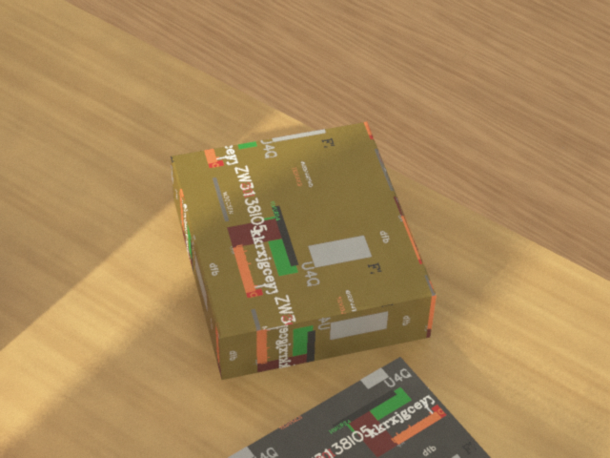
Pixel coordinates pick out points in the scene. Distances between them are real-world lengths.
distance from the point at (54, 450) to the point at (468, 262) = 173 millimetres
sensor-to-box at (300, 250) distance = 520 millimetres
farther object (the point at (255, 25) | the point at (468, 262)) = the point at (255, 25)
